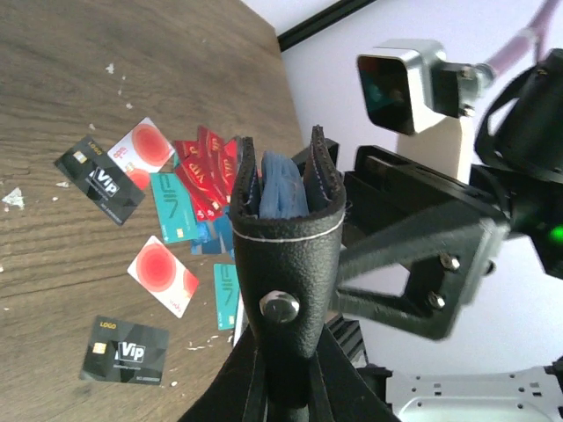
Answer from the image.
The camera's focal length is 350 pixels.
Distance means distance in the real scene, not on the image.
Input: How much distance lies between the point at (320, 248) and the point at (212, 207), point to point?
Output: Just about 436 millimetres.
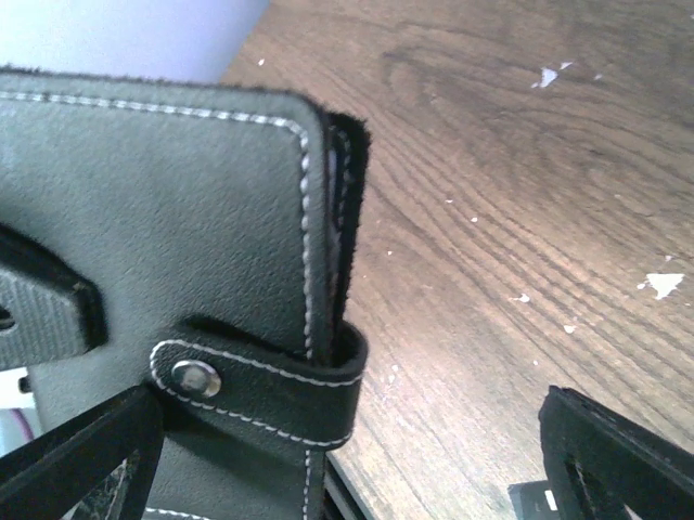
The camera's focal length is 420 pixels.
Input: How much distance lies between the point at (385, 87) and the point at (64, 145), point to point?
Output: Just about 356 millimetres.
